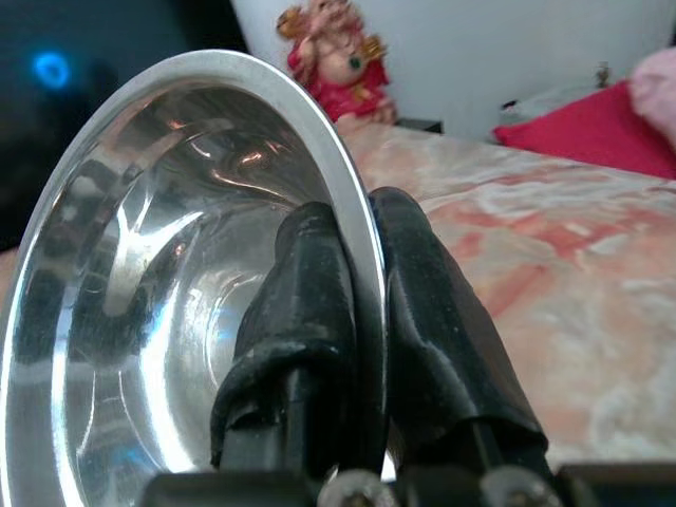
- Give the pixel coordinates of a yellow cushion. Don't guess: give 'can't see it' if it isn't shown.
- can't see it
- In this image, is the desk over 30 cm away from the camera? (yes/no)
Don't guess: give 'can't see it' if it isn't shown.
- can't see it
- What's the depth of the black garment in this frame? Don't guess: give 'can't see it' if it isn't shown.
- can't see it
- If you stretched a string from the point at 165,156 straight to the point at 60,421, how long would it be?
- About 9.6 cm apart.
